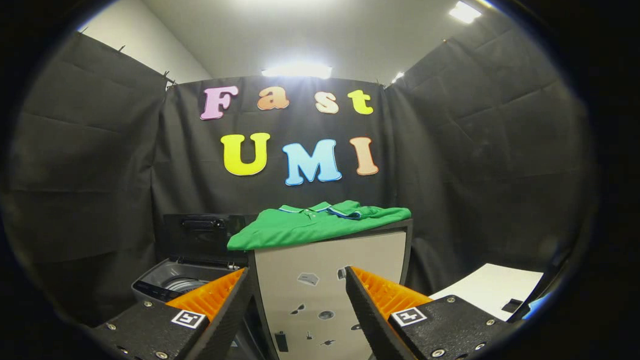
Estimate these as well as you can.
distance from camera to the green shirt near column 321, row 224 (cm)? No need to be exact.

About 43cm.

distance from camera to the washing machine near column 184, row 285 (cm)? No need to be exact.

About 51cm.

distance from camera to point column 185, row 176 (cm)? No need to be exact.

About 101cm.

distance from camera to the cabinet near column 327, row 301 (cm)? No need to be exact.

About 40cm.

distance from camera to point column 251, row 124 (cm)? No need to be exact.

About 125cm.

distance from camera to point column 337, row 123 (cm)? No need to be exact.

About 131cm.

